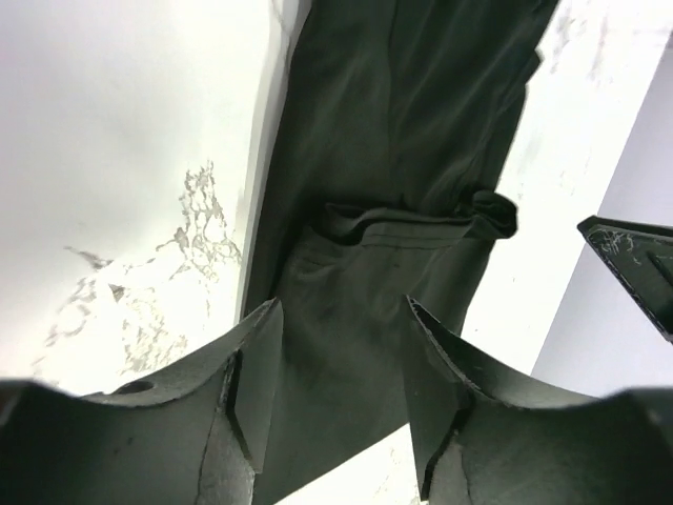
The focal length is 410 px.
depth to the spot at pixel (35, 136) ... 11.6 cm
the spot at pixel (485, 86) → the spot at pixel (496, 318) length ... 30.1 cm
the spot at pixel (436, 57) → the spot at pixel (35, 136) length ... 18.7 cm
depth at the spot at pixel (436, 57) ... 21.9 cm
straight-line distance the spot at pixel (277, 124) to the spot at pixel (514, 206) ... 21.4 cm
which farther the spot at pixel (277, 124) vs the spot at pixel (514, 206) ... The spot at pixel (514, 206)
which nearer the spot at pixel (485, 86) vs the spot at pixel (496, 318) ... The spot at pixel (485, 86)
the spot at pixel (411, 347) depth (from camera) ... 12.2 cm
